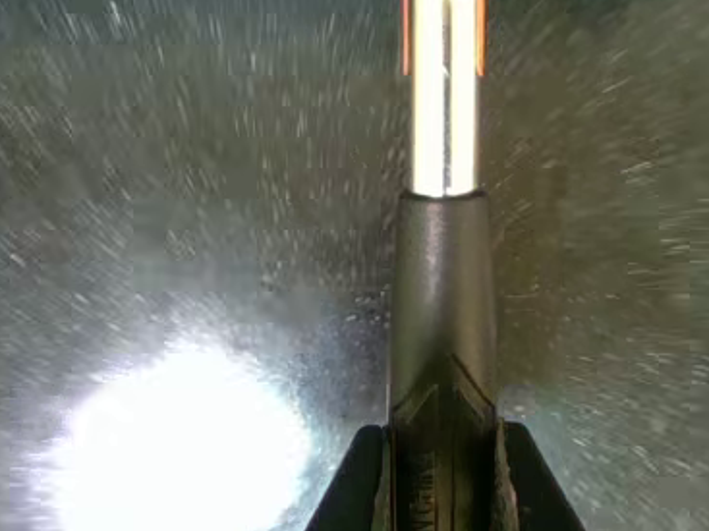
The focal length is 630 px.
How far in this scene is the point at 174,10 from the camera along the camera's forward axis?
0.611ft

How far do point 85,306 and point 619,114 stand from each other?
16.2 centimetres

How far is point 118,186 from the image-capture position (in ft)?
0.613

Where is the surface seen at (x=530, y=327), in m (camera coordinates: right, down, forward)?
(0.051, 0.018, 0.179)

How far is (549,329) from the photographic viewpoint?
7.02 inches

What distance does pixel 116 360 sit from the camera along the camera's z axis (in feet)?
0.612

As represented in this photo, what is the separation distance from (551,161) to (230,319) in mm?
103

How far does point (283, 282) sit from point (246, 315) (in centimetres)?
1.4

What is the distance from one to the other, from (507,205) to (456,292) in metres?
0.103

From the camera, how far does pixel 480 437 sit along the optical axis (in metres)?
0.086

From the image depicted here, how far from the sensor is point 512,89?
0.590 ft

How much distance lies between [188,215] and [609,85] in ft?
0.420

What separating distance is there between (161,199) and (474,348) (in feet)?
0.416

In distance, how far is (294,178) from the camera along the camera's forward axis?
0.183 m

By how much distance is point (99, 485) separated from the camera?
0.186 meters

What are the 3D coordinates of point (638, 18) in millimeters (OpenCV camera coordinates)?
(85, -74, 177)

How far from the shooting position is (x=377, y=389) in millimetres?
181

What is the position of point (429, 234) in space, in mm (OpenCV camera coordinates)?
(10, -4, 84)
